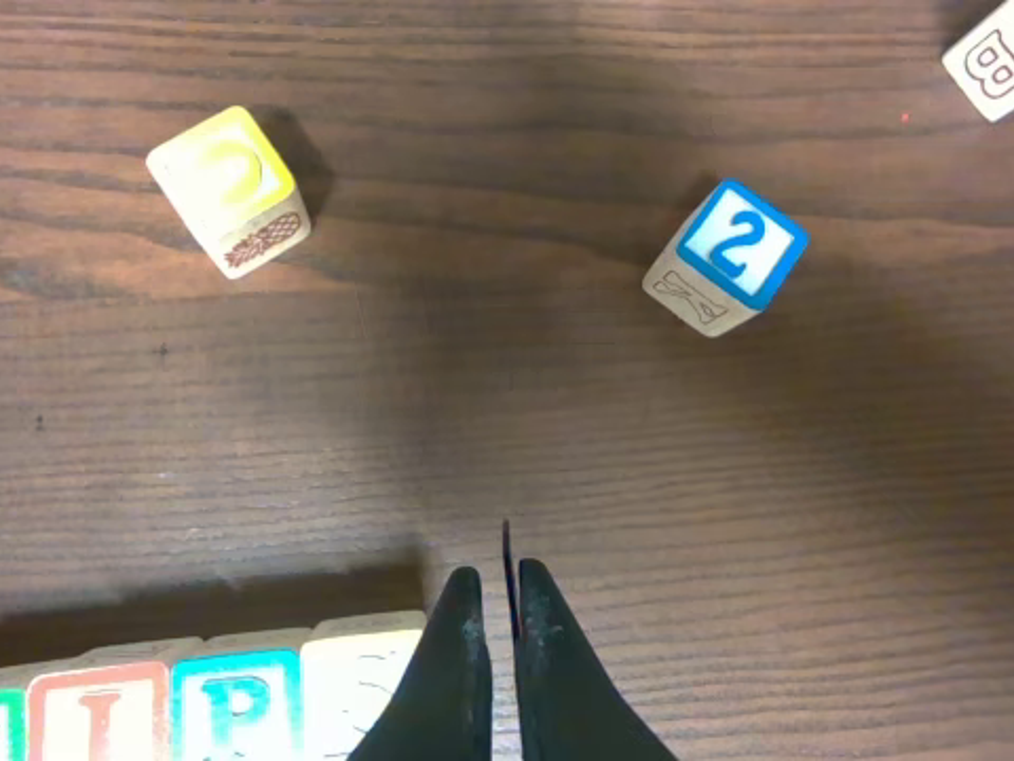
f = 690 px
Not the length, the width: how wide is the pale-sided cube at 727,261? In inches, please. roughly 1.2 in
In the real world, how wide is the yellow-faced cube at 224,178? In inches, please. roughly 1.1 in
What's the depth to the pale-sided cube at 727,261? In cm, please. roughly 18.8 cm
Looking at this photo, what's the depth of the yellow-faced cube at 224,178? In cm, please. roughly 17.9 cm
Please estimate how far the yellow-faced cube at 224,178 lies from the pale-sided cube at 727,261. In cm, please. roughly 13.6 cm
